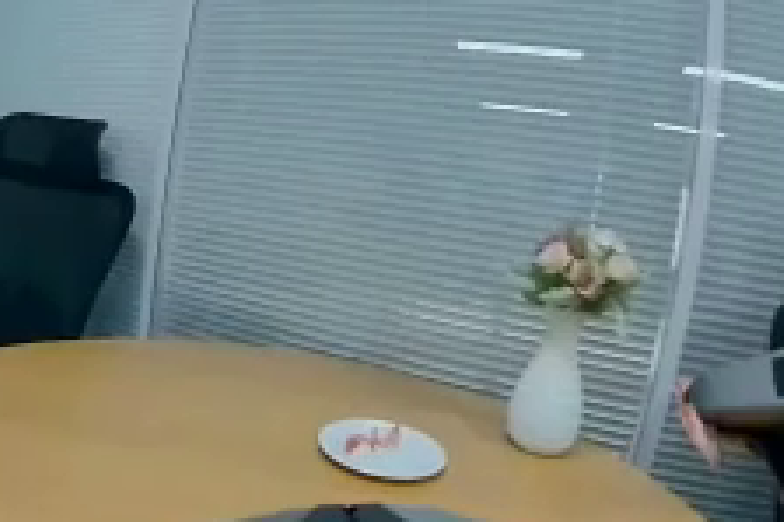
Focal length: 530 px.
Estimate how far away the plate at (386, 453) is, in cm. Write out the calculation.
Real span ≈ 15.5 cm
Edges: (318, 440), (446, 461)
Apparent span = sqrt((446 - 318)^2 + (461 - 440)^2) = 130 px
Distance = focal length * real span / apparent span = 530 * 15.5 / 130 = 63.2 cm
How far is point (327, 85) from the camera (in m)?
1.05
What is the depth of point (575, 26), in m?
0.87
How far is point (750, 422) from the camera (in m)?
0.20
